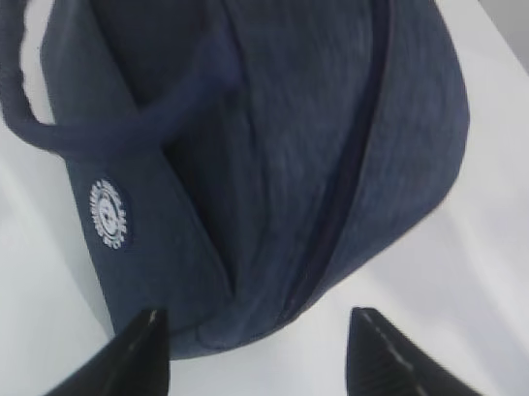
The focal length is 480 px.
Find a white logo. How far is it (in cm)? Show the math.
Location: (108, 213)
Edge pixels: (98, 181), (120, 247)
Size in pixels = √((120 − 98)² + (247 − 181)²) = 70 px
Actual size ≈ 3.6 cm
Distance = focal length × actual size ÷ size in pixels = 480 × 3.6 ÷ 70 = 24.7 cm
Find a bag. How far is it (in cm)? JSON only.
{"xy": [251, 145], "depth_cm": 15.3}
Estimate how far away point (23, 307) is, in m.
0.284
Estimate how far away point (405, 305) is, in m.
0.411
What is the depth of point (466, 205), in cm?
50.2
